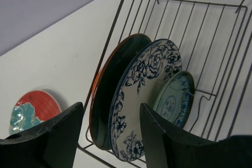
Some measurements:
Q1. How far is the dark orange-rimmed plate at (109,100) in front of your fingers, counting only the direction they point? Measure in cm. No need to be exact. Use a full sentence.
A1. The gripper's remaining advance to be level with the dark orange-rimmed plate at (109,100) is 6 centimeters.

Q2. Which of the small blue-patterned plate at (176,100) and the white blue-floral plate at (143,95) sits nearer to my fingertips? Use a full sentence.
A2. Checking the small blue-patterned plate at (176,100) against the white blue-floral plate at (143,95), the one nearer my gripper is the white blue-floral plate.

